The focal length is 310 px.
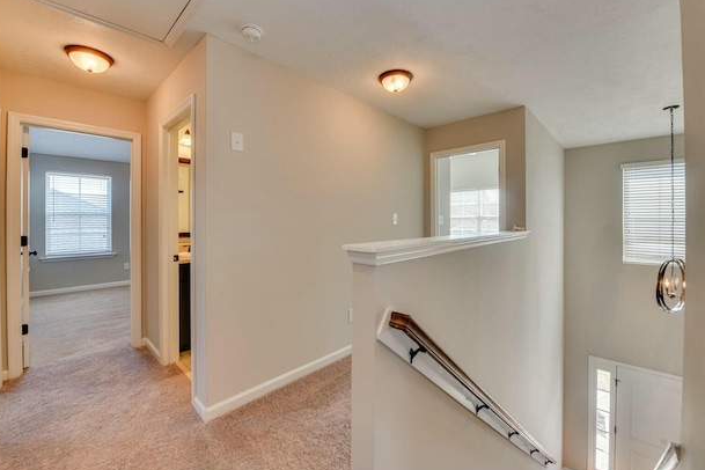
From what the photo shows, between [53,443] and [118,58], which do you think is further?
[118,58]

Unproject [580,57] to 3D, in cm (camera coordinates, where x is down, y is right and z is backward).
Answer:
(-127, 163, -219)

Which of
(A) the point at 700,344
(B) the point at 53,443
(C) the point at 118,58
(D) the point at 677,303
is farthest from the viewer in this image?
(D) the point at 677,303

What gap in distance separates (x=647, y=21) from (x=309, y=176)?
2.34 m

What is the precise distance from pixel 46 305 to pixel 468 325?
6042 mm

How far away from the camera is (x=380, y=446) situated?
121 cm

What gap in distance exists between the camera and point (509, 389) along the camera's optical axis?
2.53 metres

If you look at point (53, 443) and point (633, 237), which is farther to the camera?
point (633, 237)

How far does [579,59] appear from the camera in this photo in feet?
7.27

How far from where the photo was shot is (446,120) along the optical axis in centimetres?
362

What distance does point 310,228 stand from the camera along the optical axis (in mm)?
2588

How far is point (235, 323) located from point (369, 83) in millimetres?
2226

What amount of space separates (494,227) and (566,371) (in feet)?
8.44

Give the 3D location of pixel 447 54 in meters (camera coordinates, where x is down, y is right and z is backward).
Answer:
(-1.31, 0.69, -2.22)

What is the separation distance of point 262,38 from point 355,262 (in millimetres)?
1706

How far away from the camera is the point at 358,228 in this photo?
9.98 feet

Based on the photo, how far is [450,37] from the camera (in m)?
2.00

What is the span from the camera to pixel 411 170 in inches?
147

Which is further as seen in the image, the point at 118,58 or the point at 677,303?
the point at 677,303

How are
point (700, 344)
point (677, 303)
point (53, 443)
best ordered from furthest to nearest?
point (677, 303)
point (53, 443)
point (700, 344)

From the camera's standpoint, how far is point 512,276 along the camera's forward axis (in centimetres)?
256

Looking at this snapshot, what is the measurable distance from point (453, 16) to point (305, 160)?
54.9 inches

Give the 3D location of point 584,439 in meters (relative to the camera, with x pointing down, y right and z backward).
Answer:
(3.09, 3.51, -4.67)
